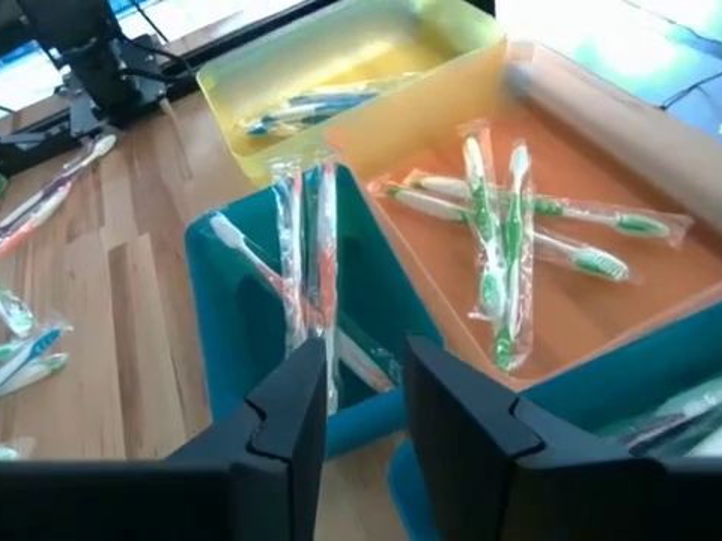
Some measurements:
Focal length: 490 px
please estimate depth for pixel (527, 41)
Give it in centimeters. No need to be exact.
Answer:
40 centimeters
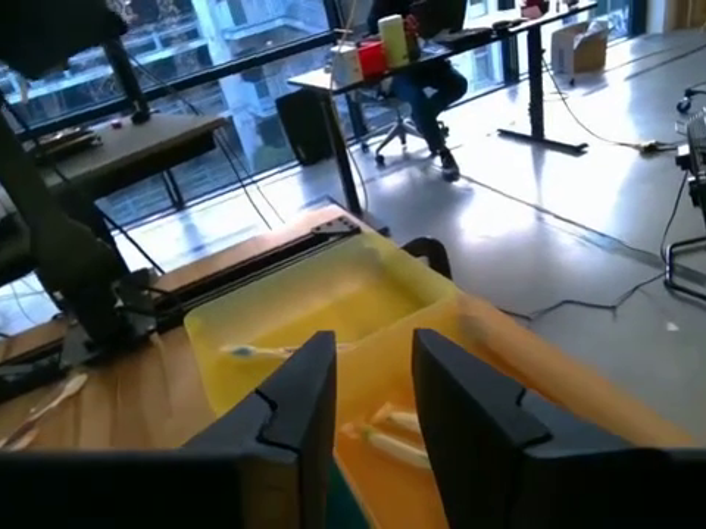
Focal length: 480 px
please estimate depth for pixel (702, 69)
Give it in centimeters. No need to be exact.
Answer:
354 centimeters
